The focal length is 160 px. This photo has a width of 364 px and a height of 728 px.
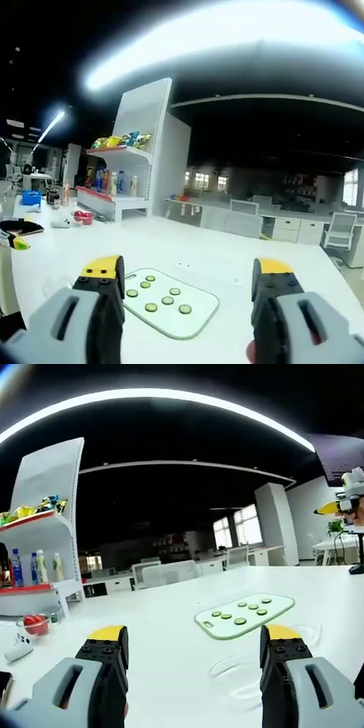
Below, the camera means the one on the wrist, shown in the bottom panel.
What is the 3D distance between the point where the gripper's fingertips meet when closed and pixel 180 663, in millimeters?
210

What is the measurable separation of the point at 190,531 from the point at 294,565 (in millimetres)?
3251

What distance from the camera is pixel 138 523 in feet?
14.14

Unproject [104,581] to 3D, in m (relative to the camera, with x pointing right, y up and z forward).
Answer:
(-1.234, -0.546, 2.280)

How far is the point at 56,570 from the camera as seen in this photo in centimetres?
77.0

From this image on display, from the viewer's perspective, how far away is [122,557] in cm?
403.4

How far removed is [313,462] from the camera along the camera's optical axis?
2802mm

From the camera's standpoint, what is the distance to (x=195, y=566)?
1.30m

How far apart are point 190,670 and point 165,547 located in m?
4.24

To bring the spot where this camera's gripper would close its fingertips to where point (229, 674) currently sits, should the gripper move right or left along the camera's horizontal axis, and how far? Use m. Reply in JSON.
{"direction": "right", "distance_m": 0.067}

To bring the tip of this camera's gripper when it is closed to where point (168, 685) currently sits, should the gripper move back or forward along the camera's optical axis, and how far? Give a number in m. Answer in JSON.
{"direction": "forward", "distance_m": 0.061}

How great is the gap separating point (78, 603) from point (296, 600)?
1136 mm

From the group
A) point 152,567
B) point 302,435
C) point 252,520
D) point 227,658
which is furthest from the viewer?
point 252,520

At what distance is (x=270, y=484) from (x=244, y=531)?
1.94m

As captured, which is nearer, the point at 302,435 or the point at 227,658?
the point at 227,658

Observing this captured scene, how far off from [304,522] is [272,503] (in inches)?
51.93

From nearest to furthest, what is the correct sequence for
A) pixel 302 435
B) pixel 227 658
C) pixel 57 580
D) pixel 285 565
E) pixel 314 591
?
pixel 227 658 → pixel 314 591 → pixel 57 580 → pixel 302 435 → pixel 285 565

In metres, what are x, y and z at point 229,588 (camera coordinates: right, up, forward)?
(0.228, -0.208, 0.733)

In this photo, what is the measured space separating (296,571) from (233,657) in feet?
2.41

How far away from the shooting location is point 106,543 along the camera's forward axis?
13.070 feet

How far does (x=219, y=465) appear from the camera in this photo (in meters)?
2.97

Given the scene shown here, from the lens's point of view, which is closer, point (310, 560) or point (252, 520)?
point (310, 560)

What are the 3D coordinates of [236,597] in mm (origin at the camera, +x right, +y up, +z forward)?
(212, -203, 585)

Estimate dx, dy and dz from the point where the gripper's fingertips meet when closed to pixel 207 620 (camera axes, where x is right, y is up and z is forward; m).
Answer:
(0.064, -0.161, 0.297)

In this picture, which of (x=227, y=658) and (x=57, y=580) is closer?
(x=227, y=658)

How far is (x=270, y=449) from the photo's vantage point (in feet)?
8.60

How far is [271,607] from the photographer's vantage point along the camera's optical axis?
15.50 inches
